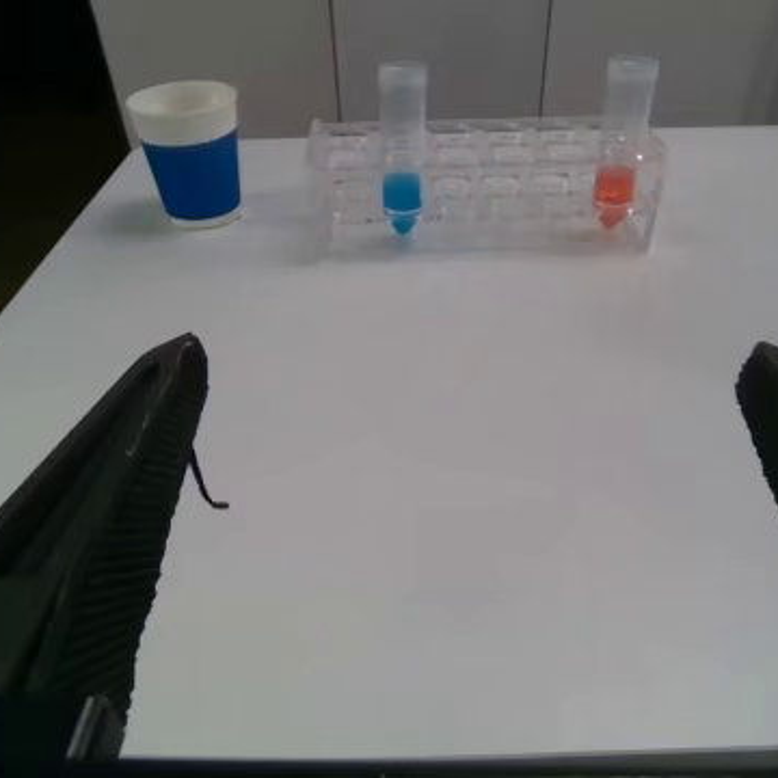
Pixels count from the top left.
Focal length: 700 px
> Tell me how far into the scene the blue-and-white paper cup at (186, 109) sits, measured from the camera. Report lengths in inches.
20.6 inches
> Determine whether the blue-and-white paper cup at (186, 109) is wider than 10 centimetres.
no
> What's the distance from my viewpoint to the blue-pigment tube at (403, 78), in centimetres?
45.4 centimetres
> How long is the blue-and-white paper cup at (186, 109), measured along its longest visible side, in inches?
4.2 inches
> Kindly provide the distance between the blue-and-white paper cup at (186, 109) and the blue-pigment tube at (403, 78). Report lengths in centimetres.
17.7 centimetres
